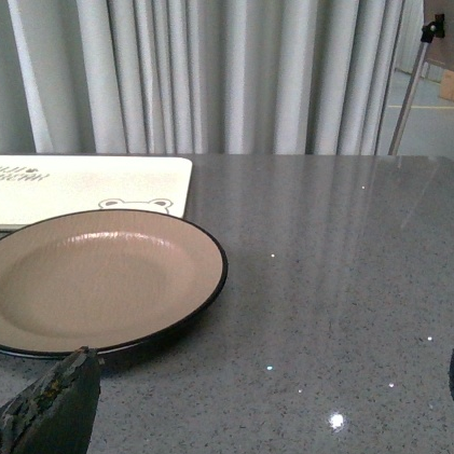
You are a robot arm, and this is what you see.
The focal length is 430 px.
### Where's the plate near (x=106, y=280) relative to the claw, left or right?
Left.

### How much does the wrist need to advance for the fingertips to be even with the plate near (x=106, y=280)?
26.6 cm.

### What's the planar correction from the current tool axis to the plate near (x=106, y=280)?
Left by 12.6 cm and down by 14.7 cm.

